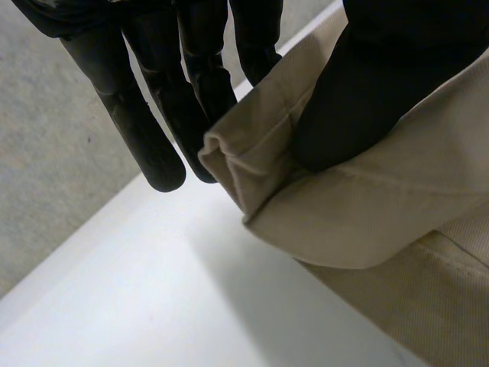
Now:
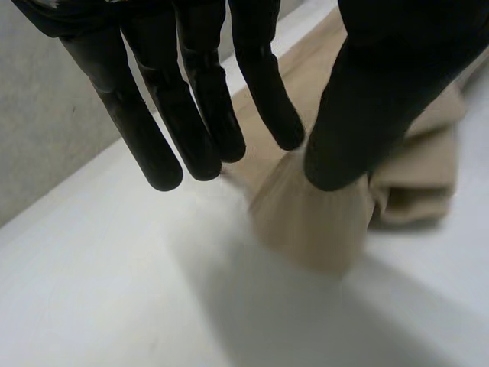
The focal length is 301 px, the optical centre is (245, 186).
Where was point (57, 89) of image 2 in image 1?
[68, 119]
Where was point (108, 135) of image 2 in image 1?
[130, 168]
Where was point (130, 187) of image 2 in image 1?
[160, 247]
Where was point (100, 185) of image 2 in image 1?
[122, 237]
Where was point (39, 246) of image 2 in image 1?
[45, 333]
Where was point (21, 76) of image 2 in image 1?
[25, 107]
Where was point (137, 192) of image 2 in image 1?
[170, 257]
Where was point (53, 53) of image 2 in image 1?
[61, 76]
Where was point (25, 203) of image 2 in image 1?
[41, 255]
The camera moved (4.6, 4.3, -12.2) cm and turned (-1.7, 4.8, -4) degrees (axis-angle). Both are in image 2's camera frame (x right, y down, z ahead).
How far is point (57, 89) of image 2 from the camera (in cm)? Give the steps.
Match in image 1: (68, 119)
Lens distortion: small
Without the rotation = (68, 119) rotated by (1.7, -4.8, 4) degrees = (37, 92)
Parallax in x = 37 − 57 = -20 px
Pixels from centre = 37 − 245 = -208 px
Depth = (focal length × move right − pixels from centre × move ahead) ÷ parallax = (301 × 4.6 − (-208) × (-12.2)) ÷ (-20) = (1384.6 − 2537.6) ÷ (-20) = -1153 ÷ (-20) = 57.6 cm
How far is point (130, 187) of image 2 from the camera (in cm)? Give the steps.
Match in image 1: (160, 247)
Lens distortion: small
Without the rotation = (160, 247) rotated by (1.7, -4.8, 4) degrees = (129, 232)
Parallax in y = 232 − 187 = 45 px
Pixels from centre = 232 − 186 = 46 px
Depth = (focal length × move down − pixels from centre × move ahead) ÷ parallax = (301 × 4.3 − 46 × (-12.2)) ÷ 45 = (1294.3 − (-561.2)) ÷ 45 = 1855.5 ÷ 45 = 41.2 cm
